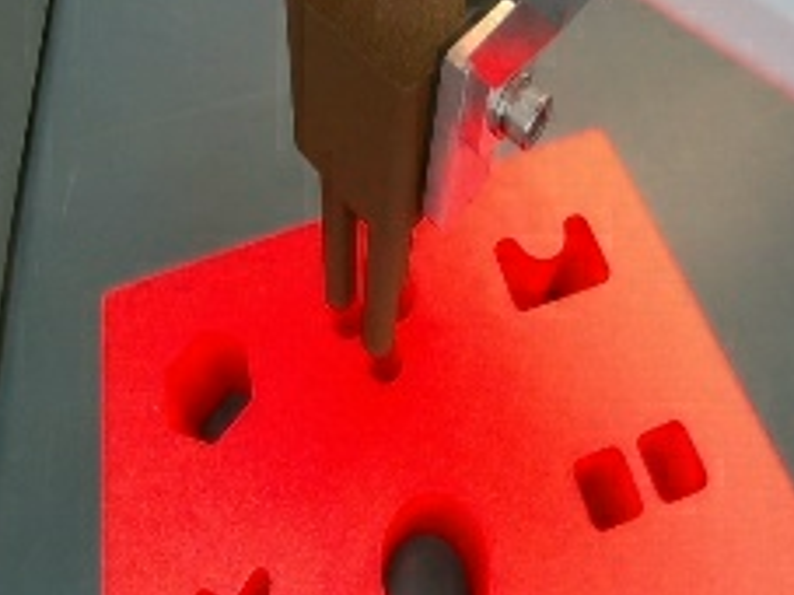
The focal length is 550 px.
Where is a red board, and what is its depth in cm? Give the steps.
Pixel: (613, 502)
Opposite edges: (106, 407), (750, 407)
Size in pixels = 750 - 106 = 644 px
Real size: about 23.6 cm
Depth = focal length * real size / size in pixels = 550 * 23.6 / 644 = 20.2 cm
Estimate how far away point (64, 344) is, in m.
0.276
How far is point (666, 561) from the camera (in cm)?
17.4
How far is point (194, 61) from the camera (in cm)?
36.0
